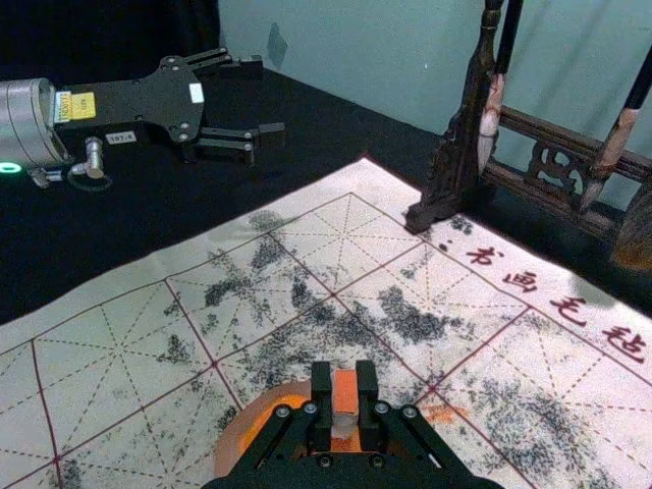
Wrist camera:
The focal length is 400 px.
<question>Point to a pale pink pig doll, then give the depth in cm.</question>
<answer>not in the image</answer>
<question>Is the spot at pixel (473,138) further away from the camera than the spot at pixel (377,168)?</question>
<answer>no</answer>
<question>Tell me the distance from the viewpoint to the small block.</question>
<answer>15.3 cm</answer>
